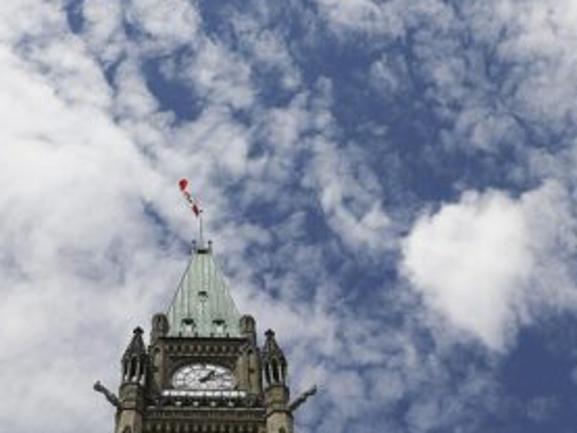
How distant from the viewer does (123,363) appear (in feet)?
228

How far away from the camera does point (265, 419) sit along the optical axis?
215ft

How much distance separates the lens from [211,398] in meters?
68.2

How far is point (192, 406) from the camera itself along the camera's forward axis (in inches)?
2621

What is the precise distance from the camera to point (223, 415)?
216 feet

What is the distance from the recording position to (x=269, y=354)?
70844mm

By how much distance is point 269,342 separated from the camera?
7233 centimetres
